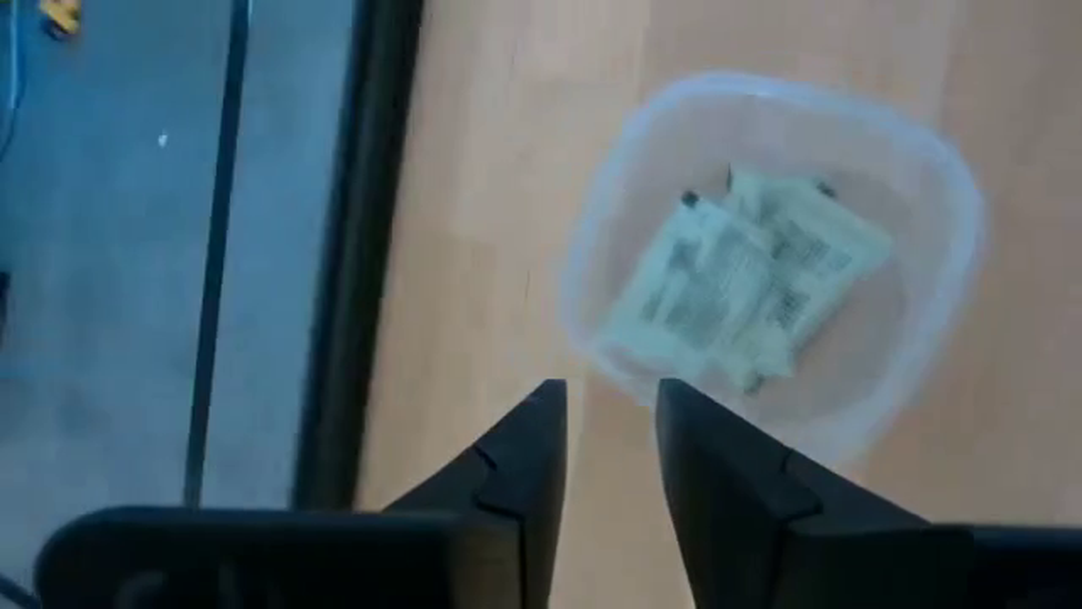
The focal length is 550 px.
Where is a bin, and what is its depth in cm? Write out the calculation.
Location: (776, 269)
Endpoints: (589, 199), (953, 315)
Apparent span = √((953 - 589)² + (315 - 199)²) = 382 px
Actual span ≈ 12.0 cm
Distance = focal length × actual span / apparent span = 550 × 12.0 / 382 = 17.3 cm
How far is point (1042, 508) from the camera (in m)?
0.152
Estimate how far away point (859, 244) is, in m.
0.168
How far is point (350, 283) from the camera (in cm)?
22.6
